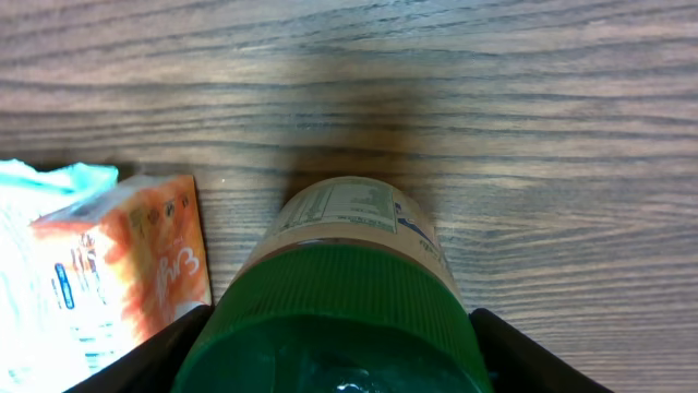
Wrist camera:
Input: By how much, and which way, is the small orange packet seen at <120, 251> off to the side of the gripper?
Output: Left: 0.06 metres
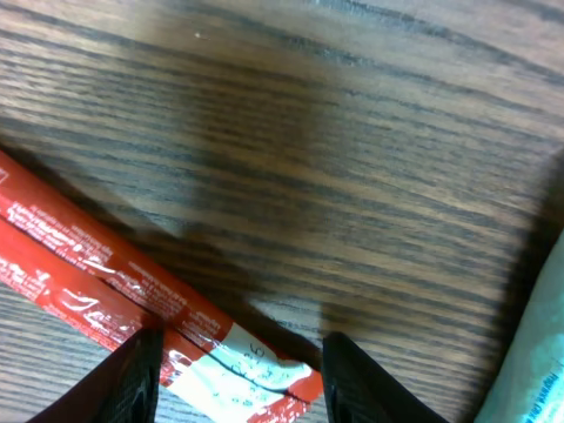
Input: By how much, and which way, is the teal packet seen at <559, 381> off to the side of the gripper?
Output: Right: 0.06 metres
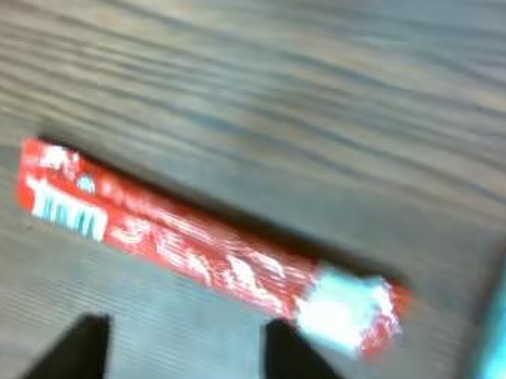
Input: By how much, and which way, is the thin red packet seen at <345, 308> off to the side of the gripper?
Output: Right: 0.06 metres
